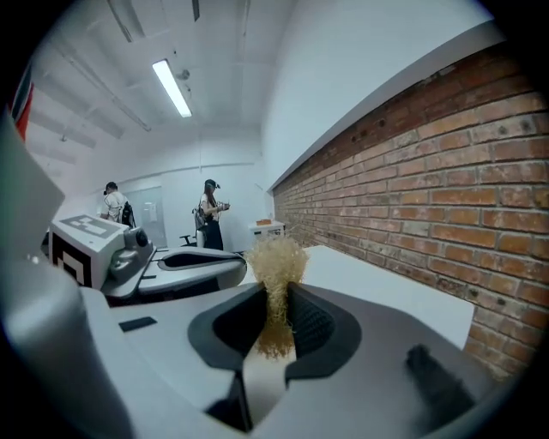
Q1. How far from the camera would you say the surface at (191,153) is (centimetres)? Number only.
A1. 242.6

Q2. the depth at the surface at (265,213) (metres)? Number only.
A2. 2.920

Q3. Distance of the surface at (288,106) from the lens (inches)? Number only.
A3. 40.2

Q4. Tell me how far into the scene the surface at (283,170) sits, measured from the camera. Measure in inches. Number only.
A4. 56.5

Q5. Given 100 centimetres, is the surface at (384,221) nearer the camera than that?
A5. Yes

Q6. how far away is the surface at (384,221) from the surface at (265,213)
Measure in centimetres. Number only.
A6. 254.7

